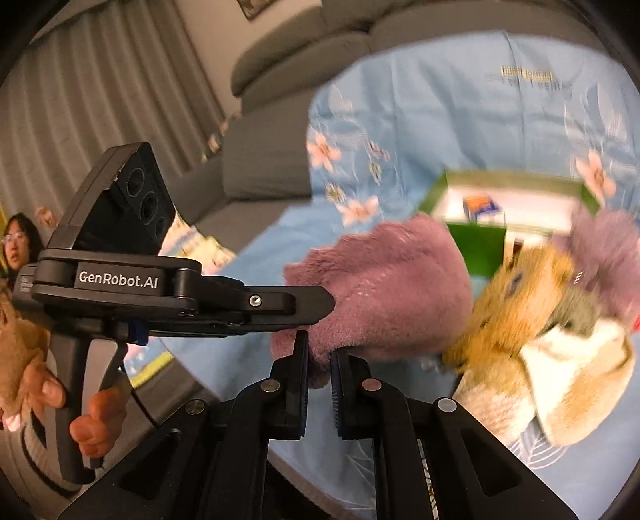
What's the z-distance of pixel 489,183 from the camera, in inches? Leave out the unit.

12.8

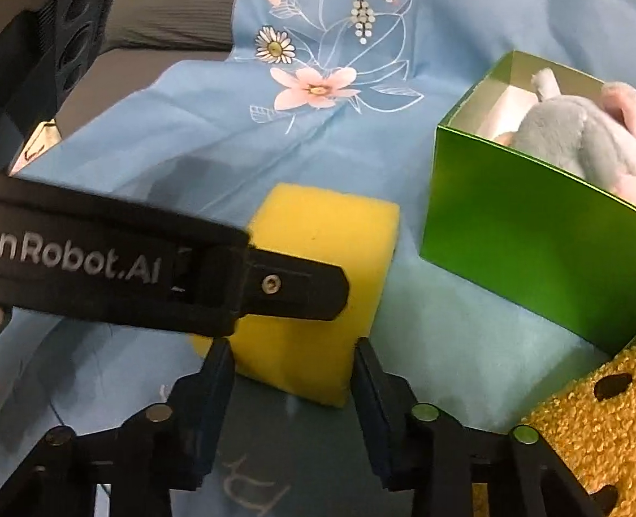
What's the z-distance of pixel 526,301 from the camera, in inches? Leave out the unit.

5.4

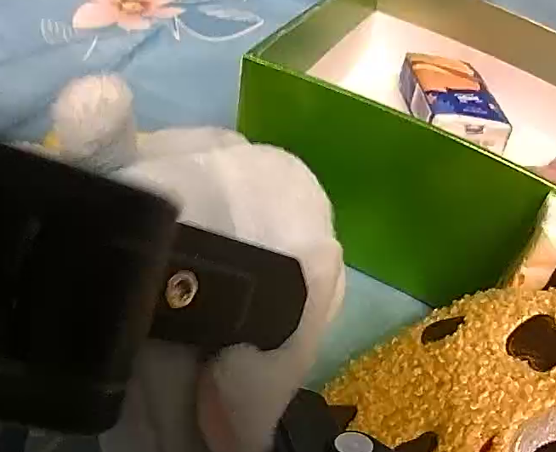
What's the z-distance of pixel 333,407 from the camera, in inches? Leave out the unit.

5.8

